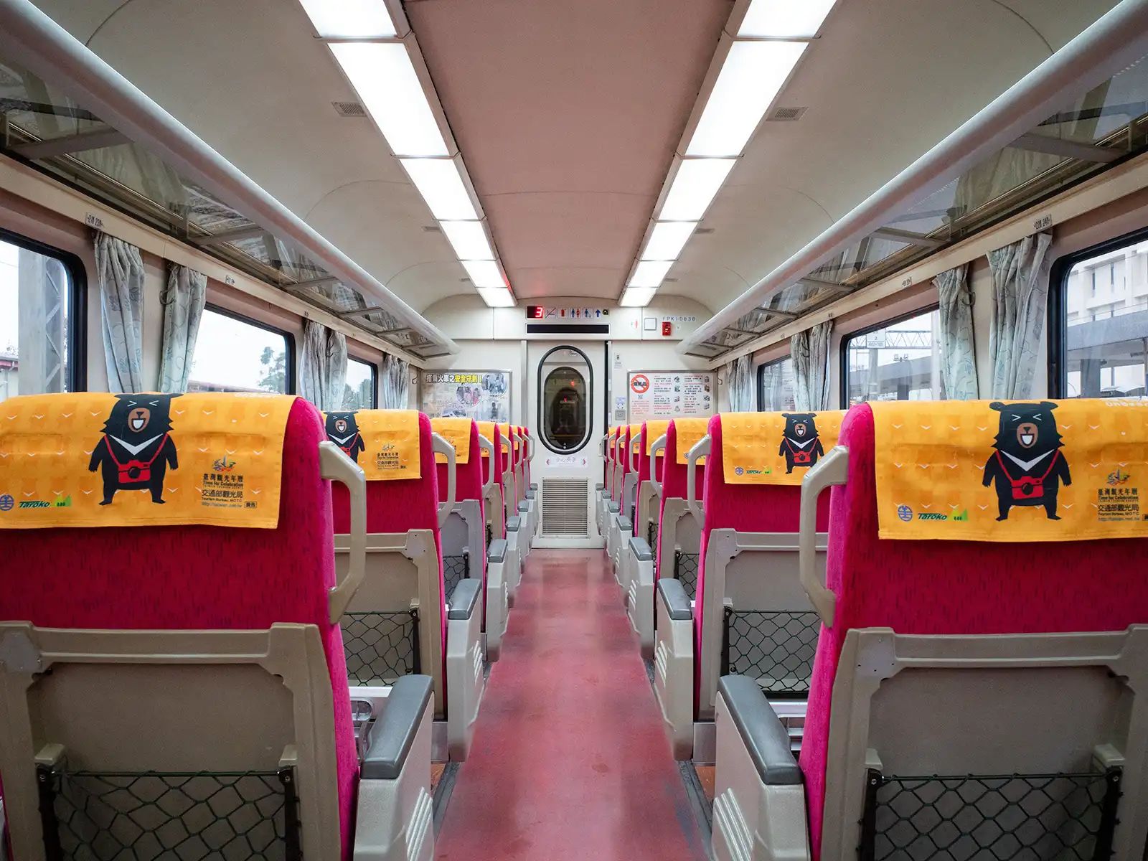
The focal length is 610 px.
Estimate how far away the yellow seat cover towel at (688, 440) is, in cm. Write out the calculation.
Edge pixels: (685, 417), (685, 464)
True size ≈ 22.2 cm
Apparent size = 464 - 417 = 47 px
Distance from the camera = focal length · true size / apparent size = 610 · 22.2 / 47 = 288.1 cm
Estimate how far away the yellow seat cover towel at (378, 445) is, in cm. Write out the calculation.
Edge pixels: (327, 436), (420, 436)
True size ≈ 29.4 cm
Apparent size = 420 - 327 = 93 px
Distance from the camera = focal length · true size / apparent size = 610 · 29.4 / 93 = 192.8 cm
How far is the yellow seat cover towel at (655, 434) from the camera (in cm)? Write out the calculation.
Edge pixels: (648, 420), (648, 455)
True size ≈ 25.1 cm
Apparent size = 455 - 420 = 35 px
Distance from the camera = focal length · true size / apparent size = 610 · 25.1 / 35 = 437.5 cm
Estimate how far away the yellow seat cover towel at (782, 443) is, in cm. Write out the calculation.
Edge pixels: (722, 444), (837, 442)
True size ≈ 37.0 cm
Apparent size = √((837 - 722)² + (444 - 442)²) = 115 px
Distance from the camera = focal length · true size / apparent size = 610 · 37.0 / 115 = 196.3 cm
